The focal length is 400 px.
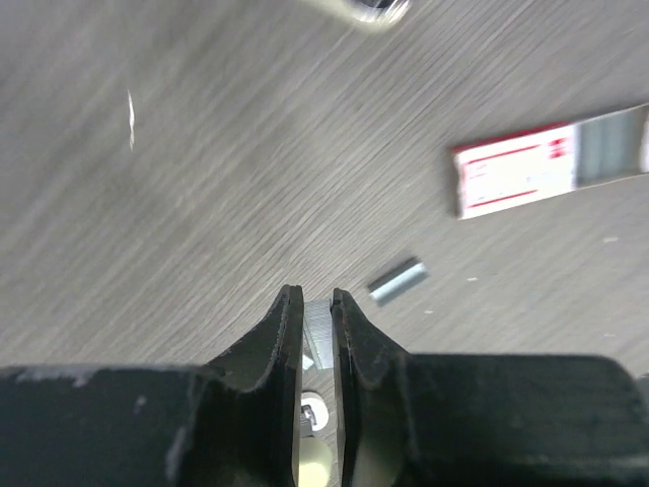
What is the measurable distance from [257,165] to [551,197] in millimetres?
176

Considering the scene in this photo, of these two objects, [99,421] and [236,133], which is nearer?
[99,421]

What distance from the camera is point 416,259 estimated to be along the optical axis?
0.242 m

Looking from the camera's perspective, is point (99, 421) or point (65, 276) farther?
point (65, 276)

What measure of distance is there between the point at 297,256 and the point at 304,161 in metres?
0.054

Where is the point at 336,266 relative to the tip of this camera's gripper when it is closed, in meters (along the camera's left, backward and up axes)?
(-0.010, -0.088, 0.006)

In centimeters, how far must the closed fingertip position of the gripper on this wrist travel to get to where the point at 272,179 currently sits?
8.7

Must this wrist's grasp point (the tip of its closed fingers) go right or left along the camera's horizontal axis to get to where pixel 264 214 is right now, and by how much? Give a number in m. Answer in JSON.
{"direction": "left", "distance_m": 0.030}

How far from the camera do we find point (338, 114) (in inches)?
8.09

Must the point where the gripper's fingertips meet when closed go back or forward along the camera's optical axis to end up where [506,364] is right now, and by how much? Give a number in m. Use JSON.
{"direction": "back", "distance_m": 0.115}

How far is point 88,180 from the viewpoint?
0.659 feet

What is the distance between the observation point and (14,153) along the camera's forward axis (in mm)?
192

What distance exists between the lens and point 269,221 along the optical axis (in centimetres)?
22.2

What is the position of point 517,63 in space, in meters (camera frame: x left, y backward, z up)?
(-0.101, -0.208, 0.096)

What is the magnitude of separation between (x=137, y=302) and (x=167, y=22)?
0.485 ft

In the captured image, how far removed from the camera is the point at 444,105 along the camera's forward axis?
0.692ft

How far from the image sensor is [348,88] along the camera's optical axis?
20.2 centimetres

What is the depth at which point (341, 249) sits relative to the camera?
0.233 meters

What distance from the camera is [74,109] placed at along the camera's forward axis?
7.42 inches

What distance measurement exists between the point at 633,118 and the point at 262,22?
21.4 centimetres

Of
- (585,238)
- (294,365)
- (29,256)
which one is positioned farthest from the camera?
(585,238)

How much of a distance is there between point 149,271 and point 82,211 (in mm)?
46

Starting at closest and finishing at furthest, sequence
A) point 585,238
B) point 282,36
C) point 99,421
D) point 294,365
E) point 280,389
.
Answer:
point 99,421, point 280,389, point 294,365, point 282,36, point 585,238

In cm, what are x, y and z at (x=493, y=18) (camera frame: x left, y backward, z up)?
(-8.5, -19.9, 11.4)

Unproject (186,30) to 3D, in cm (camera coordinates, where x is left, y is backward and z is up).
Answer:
(6.5, -18.3, 10.0)

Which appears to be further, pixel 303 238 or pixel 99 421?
pixel 303 238

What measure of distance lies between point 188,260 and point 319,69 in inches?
4.88
